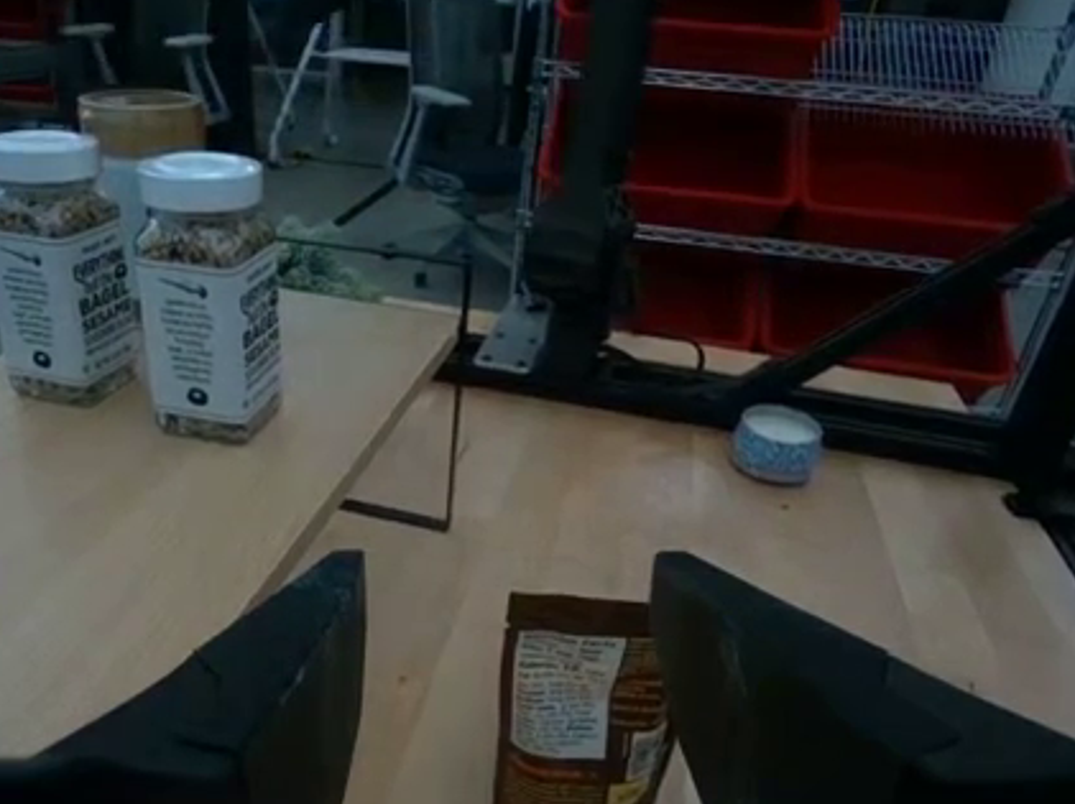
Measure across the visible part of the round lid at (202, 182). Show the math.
Actual size ≈ 4.2 cm
Edge pixels: (141, 182), (261, 182)
Size in the image = 261 - 141 = 120 px
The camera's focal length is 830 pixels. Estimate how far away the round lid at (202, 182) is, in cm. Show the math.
Distance from the camera = focal length * actual size / size in the image = 830 * 4.2 / 120 = 29.1 cm
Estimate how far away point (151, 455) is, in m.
0.332
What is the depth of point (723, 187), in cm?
208.8
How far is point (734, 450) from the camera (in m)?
0.651
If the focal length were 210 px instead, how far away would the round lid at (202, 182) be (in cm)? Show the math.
Distance from the camera = focal length * actual size / size in the image = 210 * 4.2 / 120 = 7.3 cm
